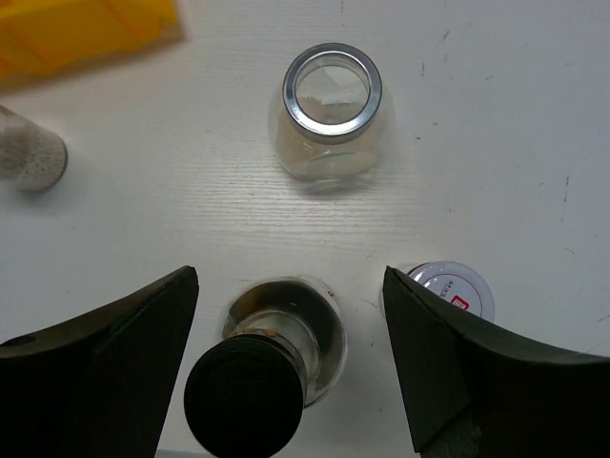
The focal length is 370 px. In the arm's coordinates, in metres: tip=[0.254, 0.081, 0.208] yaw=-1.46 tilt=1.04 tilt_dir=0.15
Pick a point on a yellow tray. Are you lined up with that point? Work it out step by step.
Yellow tray: pixel (45, 33)
Spot straight below the gripper: (296, 278)
Gap right in the picture ≈ -0.237 m
Gap up in the picture ≈ 0.220 m
Picture right, in the arm's axes = (cos(yaw), sin(yaw)) = (cos(-1.46), sin(-1.46)) = (0.111, -0.994)
Picture up, in the arm's axes = (-sin(yaw), cos(yaw)) = (0.994, 0.111)
Move = gap right * picture right + gap up * picture up = -0.237 * (0.111, -0.994) + 0.220 * (0.994, 0.111) = (0.192, 0.260) m
Goal = tip + move = (0.254, 0.081) + (0.192, 0.260) = (0.446, 0.341) m
Length of the move = sqrt(0.192^2 + 0.260^2) = 0.323 m
Lined up (within 0.02 m)? 0.323 >= 0.02, so no
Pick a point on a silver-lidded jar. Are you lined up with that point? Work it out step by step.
Silver-lidded jar: pixel (335, 133)
Spot straight below the gripper: (296, 278)
Gap right in the picture ≈ 0.020 m
Gap up in the picture ≈ 0.099 m
Picture right, in the arm's axes = (cos(yaw), sin(yaw)) = (cos(-1.46), sin(-1.46)) = (0.111, -0.994)
Picture up, in the arm's axes = (-sin(yaw), cos(yaw)) = (0.994, 0.111)
Move = gap right * picture right + gap up * picture up = 0.020 * (0.111, -0.994) + 0.099 * (0.994, 0.111) = (0.101, -0.009) m
Goal = tip + move = (0.254, 0.081) + (0.101, -0.009) = (0.355, 0.072) m
Length of the move = sqrt(0.101^2 + (-0.009)^2) = 0.101 m
Lined up (within 0.02 m)? 0.101 >= 0.02, so no
